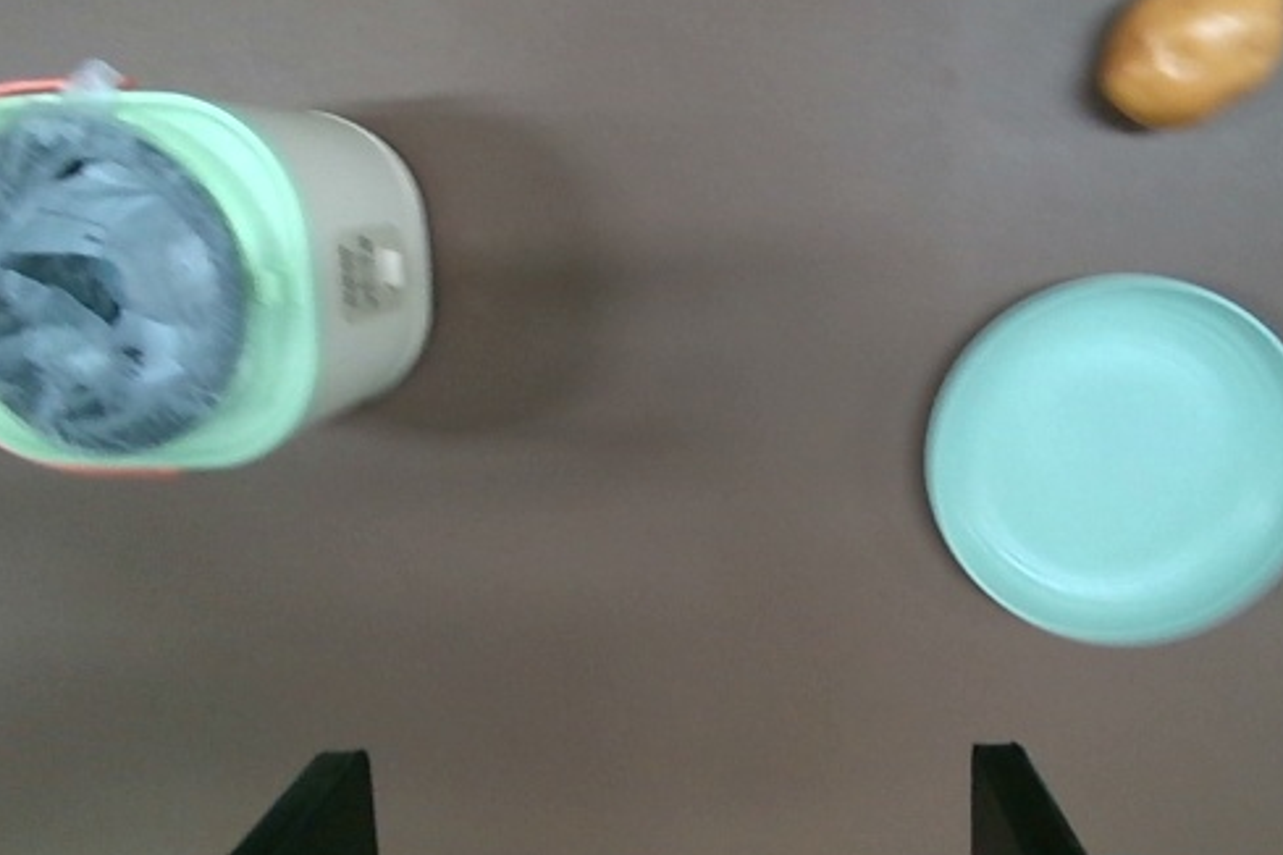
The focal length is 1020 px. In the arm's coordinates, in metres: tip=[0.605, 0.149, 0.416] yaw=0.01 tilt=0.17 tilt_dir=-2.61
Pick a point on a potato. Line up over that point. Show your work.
Potato: pixel (1195, 35)
Where the gripper would land: (845, 324)
Offset right in the image: about 0.160 m
Offset up in the image: about 0.140 m
Image right, in the arm's axes = (cos(yaw), sin(yaw)) = (cos(0.01), sin(0.01)) = (1.000, 0.010)
Image up, in the arm's axes = (-sin(yaw), cos(yaw)) = (-0.010, 1.000)
Move = offset right * image right + offset up * image up = 0.160 * (1.000, 0.010) + 0.140 * (-0.010, 1.000) = (0.159, 0.142) m
Goal = tip + move = (0.605, 0.149) + (0.159, 0.142) = (0.764, 0.291) m
Distance to move = sqrt(0.159^2 + 0.142^2) = 0.213 m
Lined up before the move (within 0.02 m)? 0.213 >= 0.02, so no
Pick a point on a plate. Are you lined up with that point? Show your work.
Plate: pixel (1132, 460)
Where the gripper would land: (845, 324)
Offset right in the image: about 0.154 m
Offset up in the image: about -0.073 m
Image right, in the arm's axes = (cos(yaw), sin(yaw)) = (cos(0.01), sin(0.01)) = (1.000, 0.010)
Image up, in the arm's axes = (-sin(yaw), cos(yaw)) = (-0.010, 1.000)
Move = offset right * image right + offset up * image up = 0.154 * (1.000, 0.010) + (-0.073) * (-0.010, 1.000) = (0.155, -0.071) m
Goal = tip + move = (0.605, 0.149) + (0.155, -0.071) = (0.760, 0.078) m
Distance to move = sqrt(0.155^2 + (-0.071)^2) = 0.170 m
Lined up (within 0.02 m)? 0.170 >= 0.02, so no
